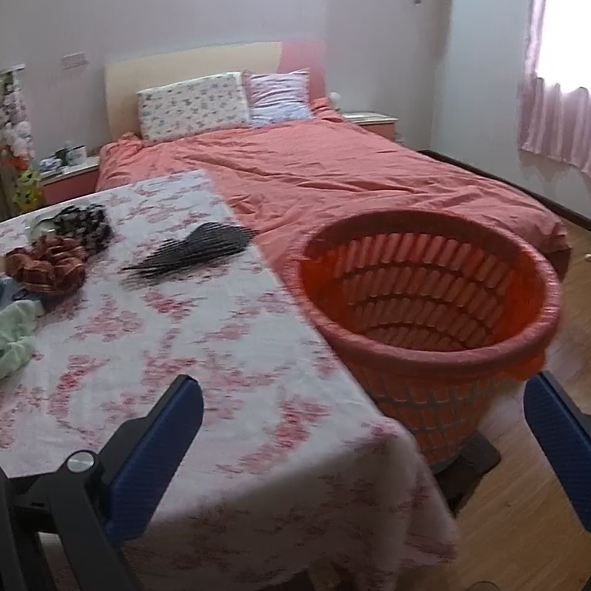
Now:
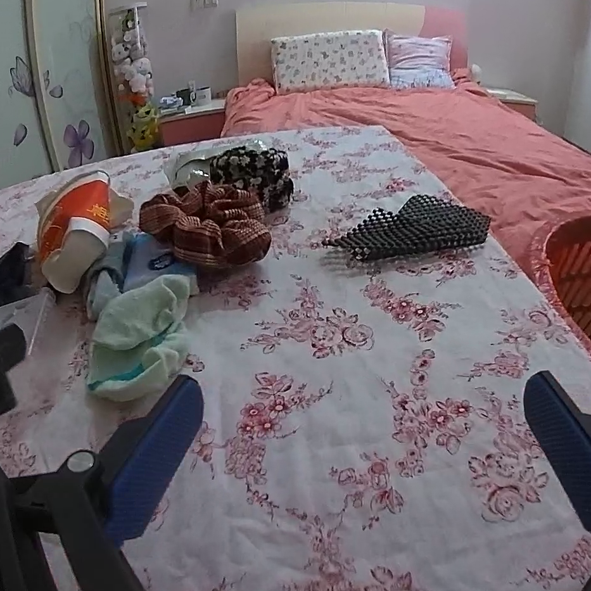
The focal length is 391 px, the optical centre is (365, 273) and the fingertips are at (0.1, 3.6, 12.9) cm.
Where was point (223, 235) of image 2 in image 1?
[54, 270]
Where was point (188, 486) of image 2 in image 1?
[26, 423]
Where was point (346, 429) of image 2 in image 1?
[114, 380]
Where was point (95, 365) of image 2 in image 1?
out of view
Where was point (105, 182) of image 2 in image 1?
out of view
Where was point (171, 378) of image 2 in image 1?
[22, 364]
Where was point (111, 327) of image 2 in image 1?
out of view
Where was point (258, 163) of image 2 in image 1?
[81, 216]
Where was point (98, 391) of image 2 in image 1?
out of view
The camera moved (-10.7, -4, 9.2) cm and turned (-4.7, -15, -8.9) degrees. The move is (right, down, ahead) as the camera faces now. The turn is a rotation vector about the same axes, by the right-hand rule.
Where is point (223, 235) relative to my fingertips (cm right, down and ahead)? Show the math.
In image 1: (54, 270)
Lens distortion: too large to triangulate
Estimated depth ≈ 23.9 cm
Right of the camera ≈ -9.1 cm
Down from the camera ≈ -2.4 cm
Offset = (right, down, depth) - fingertips = (-9.1, -2.4, 23.9) - (0.1, 3.6, 12.9) = (-9.2, -6.0, 11.0) cm
Between the fingers? no
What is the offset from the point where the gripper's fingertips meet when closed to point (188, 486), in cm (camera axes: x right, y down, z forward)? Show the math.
In image 1: (26, 423)
Lens distortion: large, but it mostly cancels out here
Without the rotation = (26, 423) rotated by (4.7, 15, 8.9) degrees = (167, 329)
Disparity in y = 329 - 486 = -157 px
Pixels from centre = 329 - 273 = 56 px
Depth = (focal length * move down - pixels from centre * move ahead) / disparity = (391 * (-4) - 56 * 9.2) / (-157) = (-1564 - 515.2) / (-157) = -2079.2 / (-157) = 13.2 cm
Right of the camera ≈ -7.3 cm
Down from the camera ≈ 8.8 cm
Offset = (right, down, depth) - fingertips = (-7.3, 8.8, 13.2) - (0.1, 3.6, 12.9) = (-7.4, 5.2, 0.3) cm
Between the fingers? no
